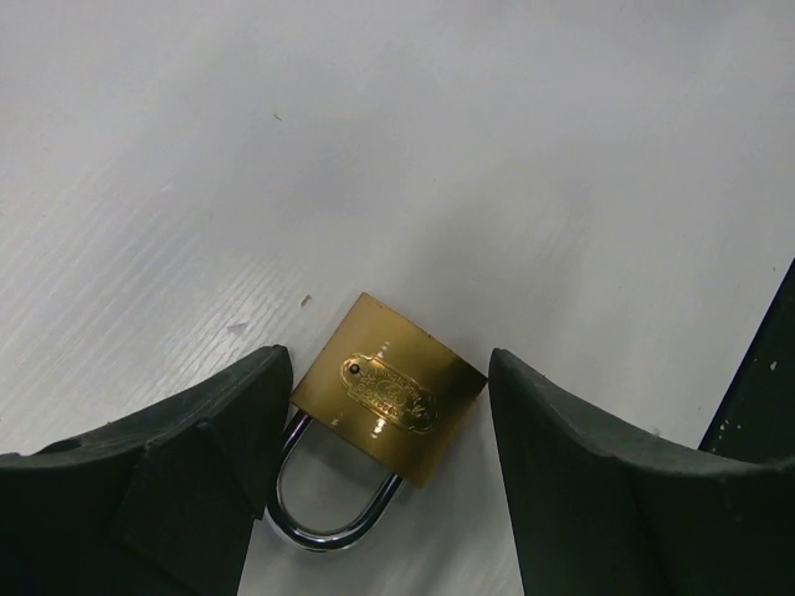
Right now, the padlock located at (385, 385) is 17 millimeters from the gripper tips.
